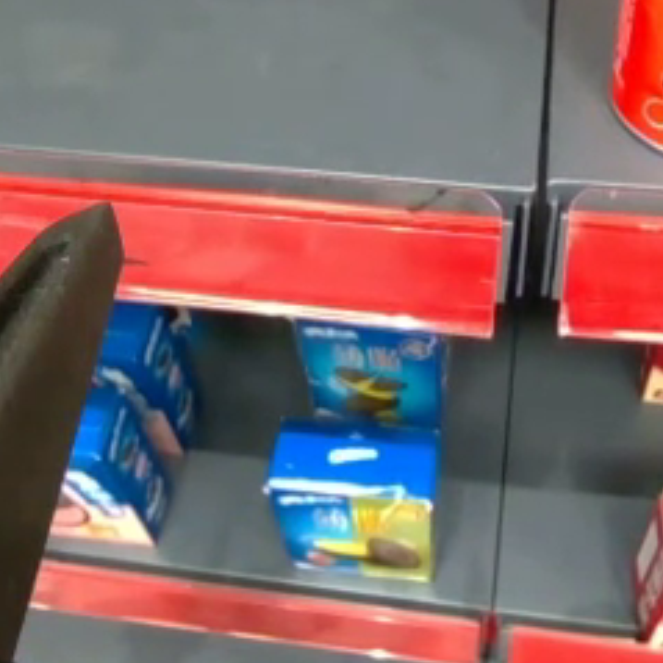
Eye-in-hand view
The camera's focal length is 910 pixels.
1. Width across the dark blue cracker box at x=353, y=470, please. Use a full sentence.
Edge to edge, the dark blue cracker box at x=353, y=470 spans 0.092 meters.
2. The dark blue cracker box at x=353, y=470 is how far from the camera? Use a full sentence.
The depth at the dark blue cracker box at x=353, y=470 is 0.498 meters.
